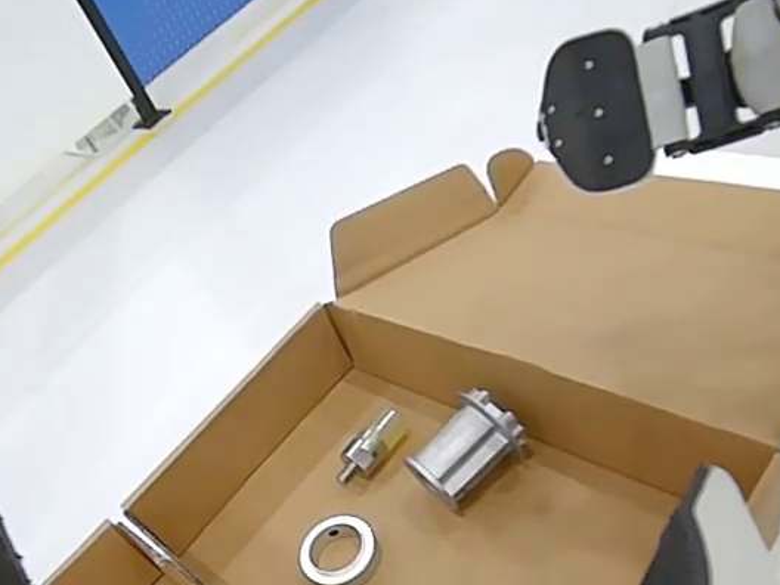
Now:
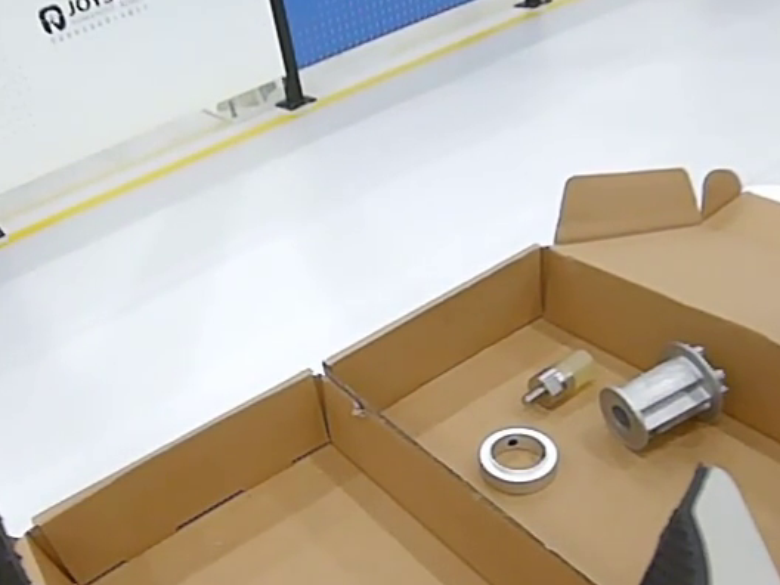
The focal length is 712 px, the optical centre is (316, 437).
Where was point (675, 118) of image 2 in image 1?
[522, 32]
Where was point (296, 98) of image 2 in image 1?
[150, 115]
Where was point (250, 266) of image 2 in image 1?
[146, 305]
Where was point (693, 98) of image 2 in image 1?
[535, 5]
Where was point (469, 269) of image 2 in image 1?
hidden
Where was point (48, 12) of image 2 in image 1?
out of view
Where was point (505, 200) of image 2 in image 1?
[377, 165]
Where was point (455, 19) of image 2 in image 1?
out of view
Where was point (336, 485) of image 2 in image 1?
out of view
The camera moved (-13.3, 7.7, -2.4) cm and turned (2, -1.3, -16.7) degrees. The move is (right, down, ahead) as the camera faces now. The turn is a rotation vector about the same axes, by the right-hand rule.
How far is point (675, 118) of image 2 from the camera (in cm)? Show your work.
Match in image 1: (522, 32)
Lens distortion: too large to triangulate
Estimated depth ≈ 230.4 cm
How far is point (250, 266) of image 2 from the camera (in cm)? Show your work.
Match in image 1: (146, 305)
Lens distortion: small
With the camera's turn undone = (146, 305) rotated by (-2, 1.3, 16.7) degrees = (205, 290)
Parallax in x = 205 − 250 = -45 px
Pixels from centre = 205 − 316 = -111 px
Depth = (focal length × move right − pixels from centre × move ahead) / parallax = (712 × (-13.3) − (-111) × (-2.4)) / (-45) = (-9469.6 − 266.4) / (-45) = -9736 / (-45) = 216.4 cm
